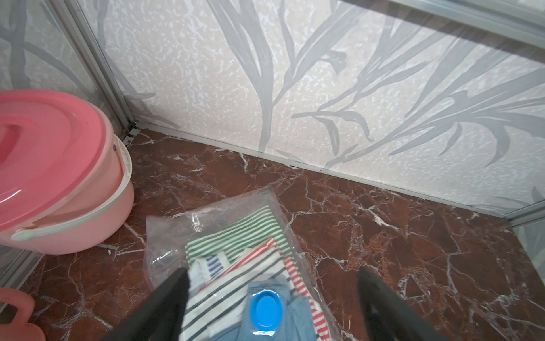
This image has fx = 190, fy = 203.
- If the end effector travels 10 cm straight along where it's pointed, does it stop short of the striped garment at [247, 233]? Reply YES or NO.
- YES
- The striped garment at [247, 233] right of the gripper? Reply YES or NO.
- NO
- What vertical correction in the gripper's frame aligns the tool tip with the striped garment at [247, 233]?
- 21.2 cm down
